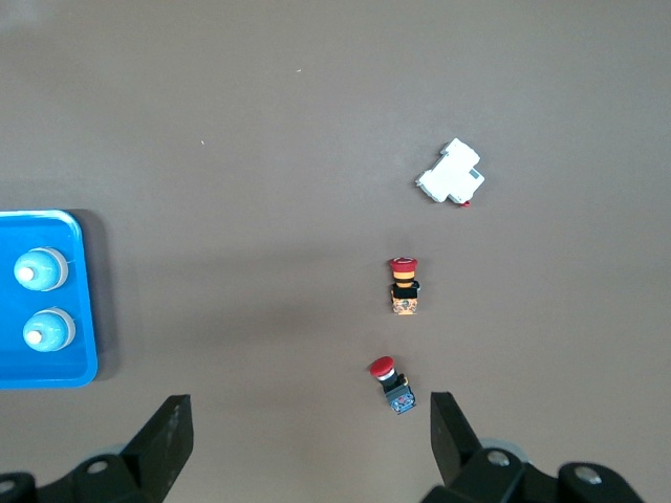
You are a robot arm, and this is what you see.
Query: Looking at this photo, what's the depth of the spot at pixel column 529, row 167 (millimeters)?
Result: 561
Query: How far is the spot at pixel column 509, row 402 from the tray @ column 46, row 367 (millimeters)?
Result: 710
Query: How far away from the viewer does the tray @ column 46, row 367 sit (millimeters)?
Result: 620
Query: i need the depth for the spot at pixel column 524, row 206
Use millimeters.
Result: 569
Query: Find the depth of the spot at pixel column 339, row 172. Use millimeters.
Result: 571
Query: Estimate how far from the lens the spot at pixel column 509, row 402 is. Use millimeters.
Result: 610
Query: What's the spatial distance between the spot at pixel column 339, row 172 and the spot at pixel column 63, row 287 (millimeters)?
Result: 447
